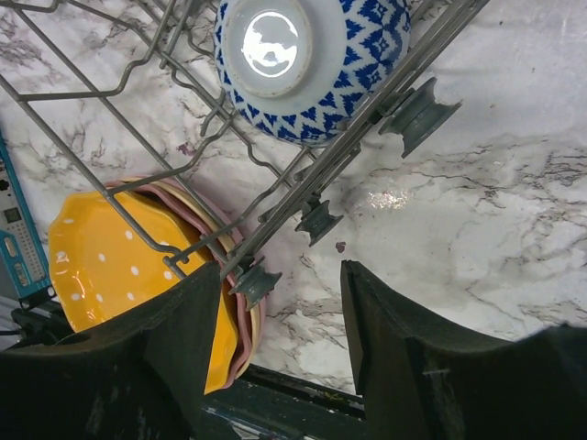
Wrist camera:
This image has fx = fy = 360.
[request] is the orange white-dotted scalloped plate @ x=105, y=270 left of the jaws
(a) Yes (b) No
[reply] a
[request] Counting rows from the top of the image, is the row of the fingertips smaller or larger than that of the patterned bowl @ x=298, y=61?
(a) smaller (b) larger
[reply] b
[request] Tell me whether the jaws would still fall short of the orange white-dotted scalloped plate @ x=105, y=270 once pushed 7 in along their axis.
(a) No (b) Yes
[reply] a
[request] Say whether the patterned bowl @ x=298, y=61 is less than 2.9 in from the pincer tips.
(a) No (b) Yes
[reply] a
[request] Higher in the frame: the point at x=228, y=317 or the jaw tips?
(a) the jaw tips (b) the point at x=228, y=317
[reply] a
